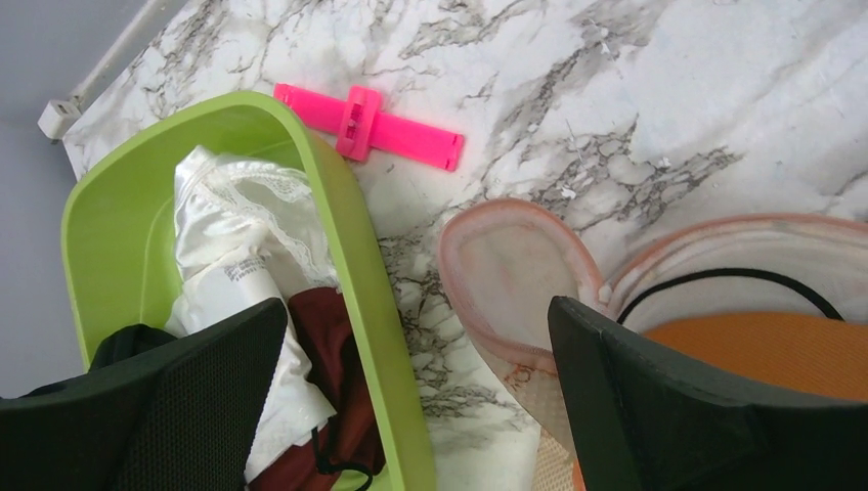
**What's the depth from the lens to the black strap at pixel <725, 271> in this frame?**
22.0 cm.

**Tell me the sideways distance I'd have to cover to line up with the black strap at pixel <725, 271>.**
Right: 15.1 cm.

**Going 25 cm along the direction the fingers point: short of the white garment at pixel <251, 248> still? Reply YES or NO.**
NO.

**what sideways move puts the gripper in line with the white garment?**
Left: 11.5 cm.

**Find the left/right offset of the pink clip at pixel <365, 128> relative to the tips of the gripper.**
Left: 4.2 cm.

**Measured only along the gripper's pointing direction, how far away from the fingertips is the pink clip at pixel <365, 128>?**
18.7 cm.

